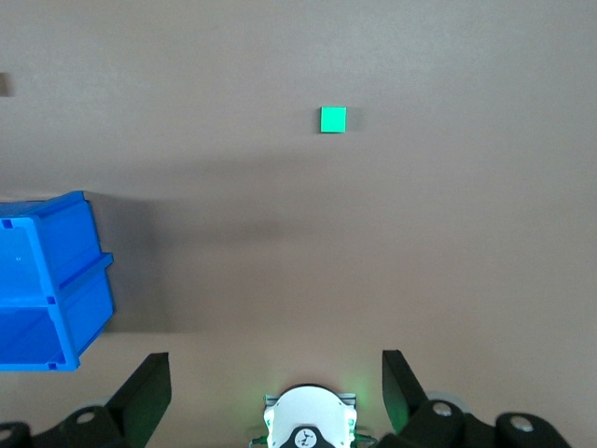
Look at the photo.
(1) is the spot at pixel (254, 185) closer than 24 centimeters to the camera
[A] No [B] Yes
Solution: A
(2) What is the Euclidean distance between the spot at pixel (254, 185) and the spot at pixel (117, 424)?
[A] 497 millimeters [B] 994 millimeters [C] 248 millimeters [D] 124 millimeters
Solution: A
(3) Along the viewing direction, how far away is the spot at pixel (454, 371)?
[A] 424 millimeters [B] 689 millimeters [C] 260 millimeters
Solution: B
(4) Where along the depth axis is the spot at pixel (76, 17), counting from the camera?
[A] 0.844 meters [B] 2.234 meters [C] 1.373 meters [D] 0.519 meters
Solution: D
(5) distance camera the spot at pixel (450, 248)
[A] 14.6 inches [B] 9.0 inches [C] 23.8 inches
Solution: C
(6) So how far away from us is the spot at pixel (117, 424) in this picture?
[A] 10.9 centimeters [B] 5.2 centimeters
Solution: A
